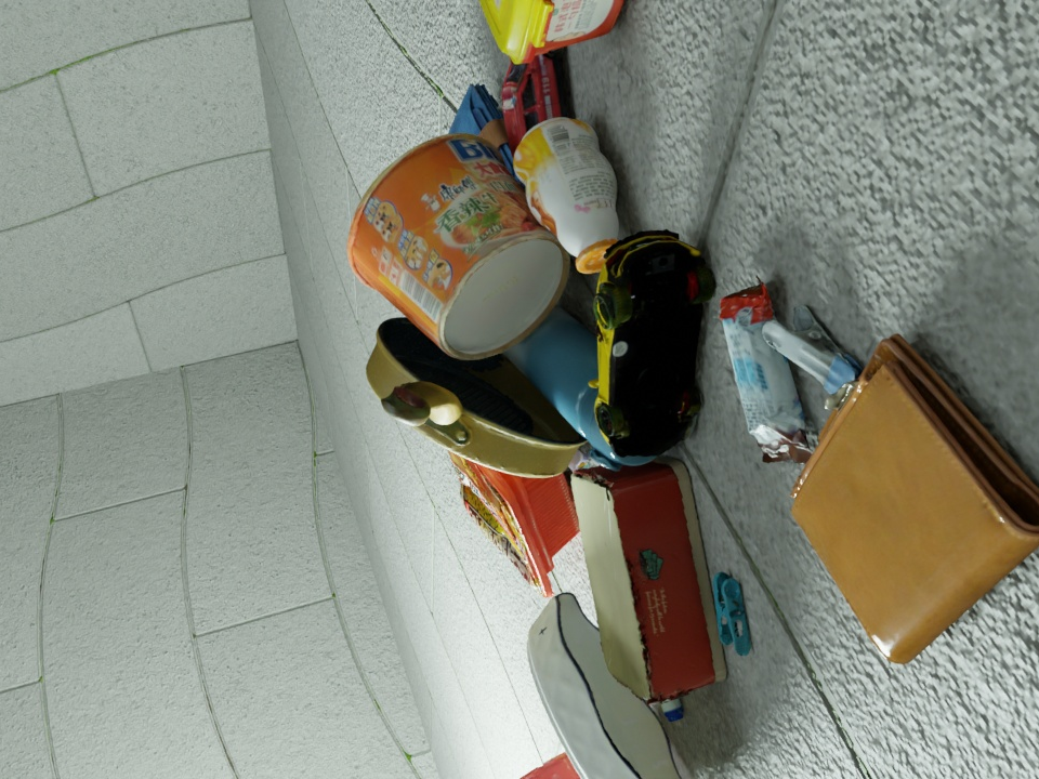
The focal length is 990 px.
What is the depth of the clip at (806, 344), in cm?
50.0
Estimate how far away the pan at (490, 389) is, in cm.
75.1
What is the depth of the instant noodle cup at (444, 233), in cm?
76.0
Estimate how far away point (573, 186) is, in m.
0.66
